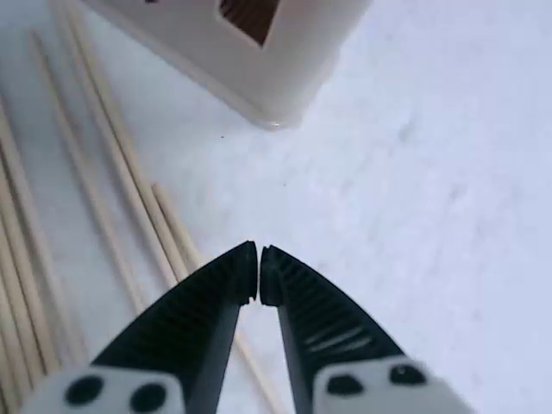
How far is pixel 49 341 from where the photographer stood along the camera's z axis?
17.2cm

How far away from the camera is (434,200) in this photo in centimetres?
23.3

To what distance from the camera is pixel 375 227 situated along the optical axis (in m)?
0.221

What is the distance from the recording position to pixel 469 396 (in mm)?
214

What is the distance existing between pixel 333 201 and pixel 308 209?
0.61 inches

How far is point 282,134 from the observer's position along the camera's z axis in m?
0.218

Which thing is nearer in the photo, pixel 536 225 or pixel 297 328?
pixel 297 328

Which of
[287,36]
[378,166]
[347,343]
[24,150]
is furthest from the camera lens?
[378,166]

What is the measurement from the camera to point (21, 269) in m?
0.176

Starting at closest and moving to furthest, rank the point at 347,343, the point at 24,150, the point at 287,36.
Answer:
1. the point at 347,343
2. the point at 287,36
3. the point at 24,150

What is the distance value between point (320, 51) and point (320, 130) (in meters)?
0.074

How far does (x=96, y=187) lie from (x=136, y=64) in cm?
6.8

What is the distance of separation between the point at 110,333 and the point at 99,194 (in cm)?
6.5

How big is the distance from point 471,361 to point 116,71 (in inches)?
9.75

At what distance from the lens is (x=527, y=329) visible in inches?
9.08

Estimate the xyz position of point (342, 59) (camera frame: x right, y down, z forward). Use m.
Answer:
(0.043, -0.085, 0.236)

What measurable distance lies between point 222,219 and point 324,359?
12.6 centimetres

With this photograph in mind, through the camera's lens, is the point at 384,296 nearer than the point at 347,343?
No

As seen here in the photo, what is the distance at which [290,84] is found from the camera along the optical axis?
0.177 m

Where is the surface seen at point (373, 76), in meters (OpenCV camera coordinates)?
(0.062, -0.076, 0.239)

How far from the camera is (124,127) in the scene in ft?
0.651

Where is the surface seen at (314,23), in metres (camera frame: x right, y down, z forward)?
(0.015, -0.061, 0.135)
